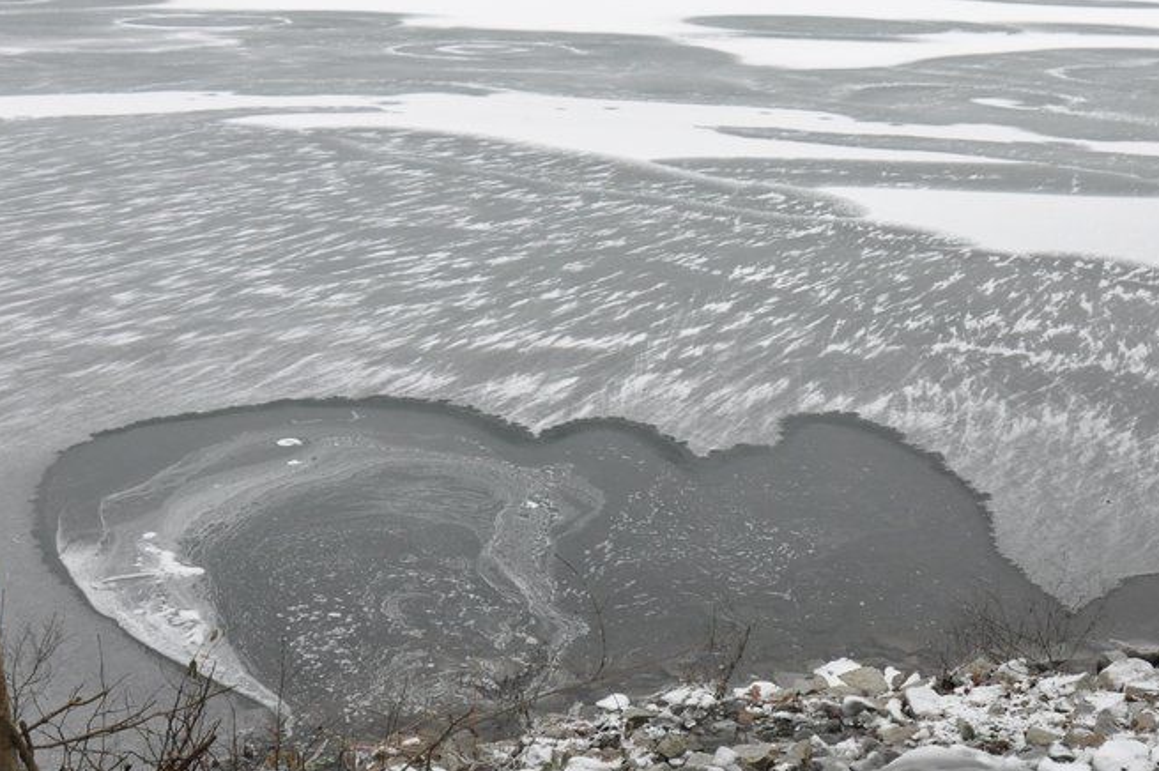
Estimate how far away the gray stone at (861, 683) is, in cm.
688.3
